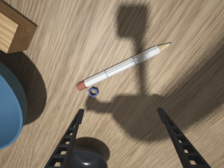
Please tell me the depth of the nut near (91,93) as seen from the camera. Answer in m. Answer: roughly 0.171 meters
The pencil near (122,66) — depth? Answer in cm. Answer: roughly 14.7 centimeters
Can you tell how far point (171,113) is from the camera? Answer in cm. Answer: roughly 18.3 centimeters
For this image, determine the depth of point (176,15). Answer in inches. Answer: roughly 5.2 inches
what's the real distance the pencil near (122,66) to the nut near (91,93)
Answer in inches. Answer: roughly 2.4 inches
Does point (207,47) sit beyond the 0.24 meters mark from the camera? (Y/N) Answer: N
